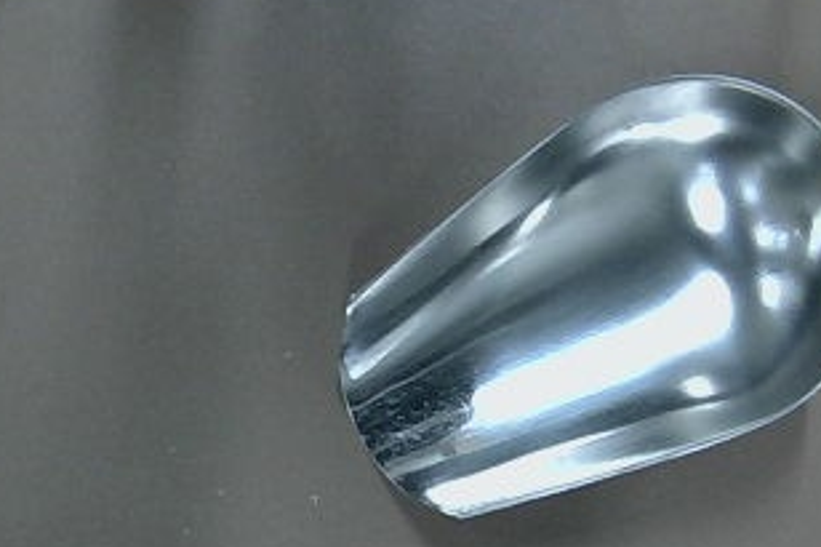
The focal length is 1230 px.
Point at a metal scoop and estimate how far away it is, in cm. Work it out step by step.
Pixel: (614, 300)
Edges: (717, 78), (820, 387)
Size in the image = sqrt((820 - 717)^2 + (387 - 78)^2) = 326 px
True size ≈ 8.6 cm
Depth = focal length * true size / size in the image = 1230 * 8.6 / 326 = 32.4 cm
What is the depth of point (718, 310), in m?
0.338
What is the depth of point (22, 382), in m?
0.359
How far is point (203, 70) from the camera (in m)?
0.368
